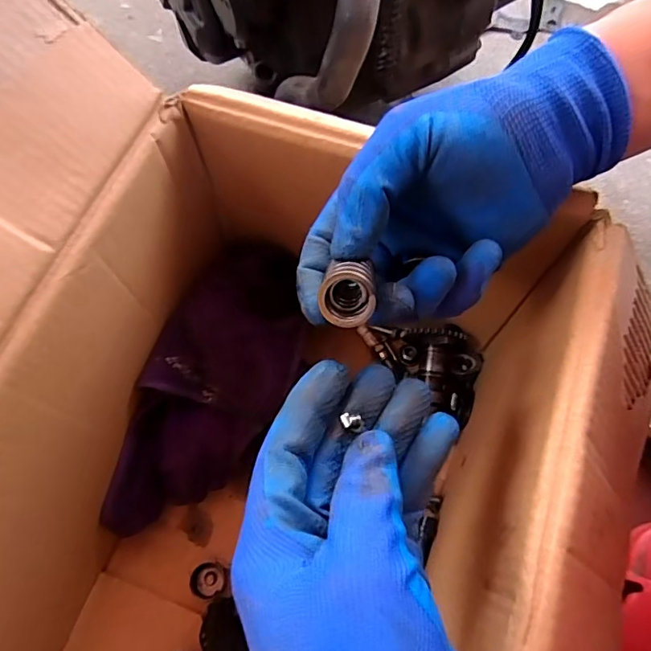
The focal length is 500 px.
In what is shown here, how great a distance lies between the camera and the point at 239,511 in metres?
0.420

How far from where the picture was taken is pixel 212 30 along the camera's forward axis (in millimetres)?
423

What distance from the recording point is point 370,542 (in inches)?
6.47

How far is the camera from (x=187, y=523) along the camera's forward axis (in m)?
0.411

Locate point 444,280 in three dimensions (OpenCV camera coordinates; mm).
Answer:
(55, -21, 229)

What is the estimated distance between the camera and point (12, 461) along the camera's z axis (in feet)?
0.829

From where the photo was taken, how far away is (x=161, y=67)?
1.991 feet

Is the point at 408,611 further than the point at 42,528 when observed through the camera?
No

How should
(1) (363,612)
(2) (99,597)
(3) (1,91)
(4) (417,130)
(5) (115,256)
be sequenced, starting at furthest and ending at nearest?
(2) (99,597), (5) (115,256), (3) (1,91), (4) (417,130), (1) (363,612)

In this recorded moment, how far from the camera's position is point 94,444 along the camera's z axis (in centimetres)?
32.9

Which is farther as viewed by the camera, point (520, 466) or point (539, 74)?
point (520, 466)

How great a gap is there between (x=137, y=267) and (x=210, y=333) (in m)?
0.074

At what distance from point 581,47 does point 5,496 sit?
35.2 cm

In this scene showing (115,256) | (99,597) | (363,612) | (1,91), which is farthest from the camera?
(99,597)

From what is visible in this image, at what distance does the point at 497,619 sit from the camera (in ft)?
0.664

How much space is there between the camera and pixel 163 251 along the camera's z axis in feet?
1.102

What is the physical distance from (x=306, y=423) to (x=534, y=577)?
0.354 ft

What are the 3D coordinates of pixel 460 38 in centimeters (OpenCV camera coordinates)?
(11.0, -23.4, 40.4)

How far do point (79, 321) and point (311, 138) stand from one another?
0.544ft

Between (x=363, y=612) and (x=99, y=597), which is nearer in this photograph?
(x=363, y=612)

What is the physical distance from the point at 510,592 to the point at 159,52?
678 mm

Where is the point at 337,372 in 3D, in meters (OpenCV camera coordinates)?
(0.005, 0.021, 0.221)

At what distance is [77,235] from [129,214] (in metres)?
0.038
